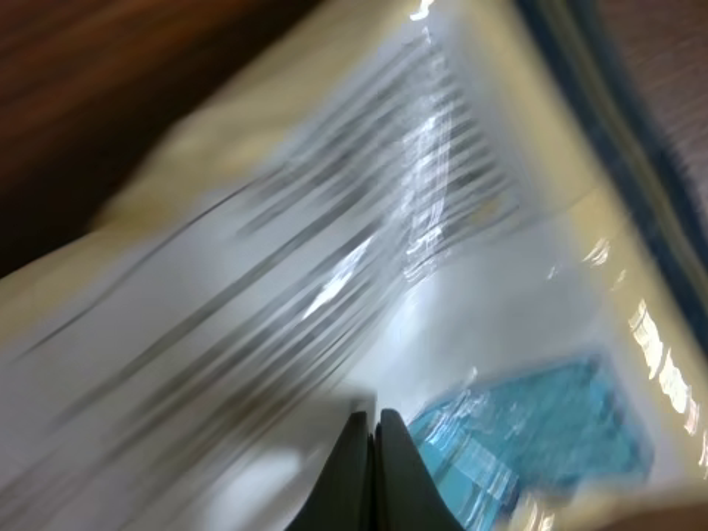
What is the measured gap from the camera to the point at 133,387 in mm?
101

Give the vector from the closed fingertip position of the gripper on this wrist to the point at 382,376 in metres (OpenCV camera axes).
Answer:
(0.002, -0.009, 0.013)

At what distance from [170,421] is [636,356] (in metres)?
0.112

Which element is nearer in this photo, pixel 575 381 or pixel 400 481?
pixel 400 481

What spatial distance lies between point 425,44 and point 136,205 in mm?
65

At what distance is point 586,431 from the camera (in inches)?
4.77

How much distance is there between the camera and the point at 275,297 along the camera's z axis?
0.101 meters

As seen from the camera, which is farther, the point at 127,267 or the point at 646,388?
the point at 646,388

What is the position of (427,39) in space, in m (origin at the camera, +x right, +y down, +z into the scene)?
(0.015, -0.045, 0.094)

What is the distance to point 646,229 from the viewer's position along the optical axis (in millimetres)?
112

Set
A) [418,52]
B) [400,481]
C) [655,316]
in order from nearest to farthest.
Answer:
1. [400,481]
2. [418,52]
3. [655,316]

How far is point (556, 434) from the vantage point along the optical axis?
0.120 m

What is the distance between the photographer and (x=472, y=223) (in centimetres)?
10.5

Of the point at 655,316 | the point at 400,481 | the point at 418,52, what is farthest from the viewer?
the point at 655,316

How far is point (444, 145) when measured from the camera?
0.328 feet

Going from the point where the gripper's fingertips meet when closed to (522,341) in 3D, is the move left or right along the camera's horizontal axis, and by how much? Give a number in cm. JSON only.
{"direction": "right", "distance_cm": 3.6}

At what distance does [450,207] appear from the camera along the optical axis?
10.3 cm

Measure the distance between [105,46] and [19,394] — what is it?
70 mm

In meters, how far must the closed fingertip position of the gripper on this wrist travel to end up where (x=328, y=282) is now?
0.032

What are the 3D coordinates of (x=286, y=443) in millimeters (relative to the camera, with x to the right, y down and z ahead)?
(-15, 39, 106)

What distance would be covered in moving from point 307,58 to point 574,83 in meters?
0.057

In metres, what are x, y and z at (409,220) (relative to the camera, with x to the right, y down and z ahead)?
(0.012, -0.010, 0.102)

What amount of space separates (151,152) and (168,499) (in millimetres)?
75

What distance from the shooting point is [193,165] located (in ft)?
0.311

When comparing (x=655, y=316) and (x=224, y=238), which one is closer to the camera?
(x=224, y=238)

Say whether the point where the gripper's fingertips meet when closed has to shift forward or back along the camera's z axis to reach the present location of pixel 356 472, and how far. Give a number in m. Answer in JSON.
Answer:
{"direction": "back", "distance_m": 0.027}

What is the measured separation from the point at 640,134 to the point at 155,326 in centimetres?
11.4
